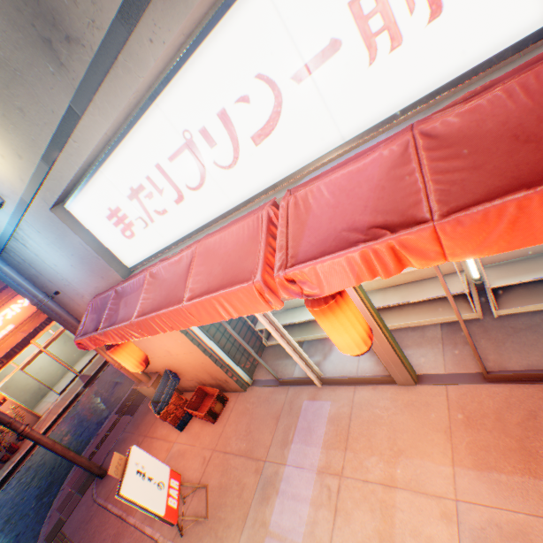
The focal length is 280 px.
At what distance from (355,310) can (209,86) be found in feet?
8.81

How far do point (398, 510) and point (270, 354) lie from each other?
13.9ft

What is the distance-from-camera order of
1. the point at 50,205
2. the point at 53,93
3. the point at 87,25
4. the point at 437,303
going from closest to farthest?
the point at 87,25
the point at 53,93
the point at 50,205
the point at 437,303

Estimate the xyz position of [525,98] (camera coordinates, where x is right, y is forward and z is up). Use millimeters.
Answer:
(1510, 1661, 1026)

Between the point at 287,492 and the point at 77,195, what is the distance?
5794 millimetres

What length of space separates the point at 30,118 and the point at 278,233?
3.55 metres

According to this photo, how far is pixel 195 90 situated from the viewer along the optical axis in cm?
283

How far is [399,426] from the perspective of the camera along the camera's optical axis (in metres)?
4.23

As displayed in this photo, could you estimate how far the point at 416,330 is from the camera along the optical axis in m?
5.30

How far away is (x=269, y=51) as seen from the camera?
2402 mm

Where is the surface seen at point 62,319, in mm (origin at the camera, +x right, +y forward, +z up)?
(-5253, 7163, -1211)

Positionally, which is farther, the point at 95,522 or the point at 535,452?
the point at 95,522

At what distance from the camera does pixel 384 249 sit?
1.88 metres

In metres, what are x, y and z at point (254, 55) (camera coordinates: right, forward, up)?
(-0.15, 2.46, 1.89)

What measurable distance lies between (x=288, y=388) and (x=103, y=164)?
208 inches

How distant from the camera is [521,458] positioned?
3224mm

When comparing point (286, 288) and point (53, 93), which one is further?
point (53, 93)

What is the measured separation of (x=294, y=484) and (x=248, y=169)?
4764mm

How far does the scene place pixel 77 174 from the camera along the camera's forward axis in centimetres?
398

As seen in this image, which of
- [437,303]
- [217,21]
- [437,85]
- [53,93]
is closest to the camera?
[437,85]

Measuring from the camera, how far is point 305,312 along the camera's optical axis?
21.9 feet

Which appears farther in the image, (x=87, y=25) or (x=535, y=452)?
(x=535, y=452)

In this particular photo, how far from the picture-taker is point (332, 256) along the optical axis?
2.09 m
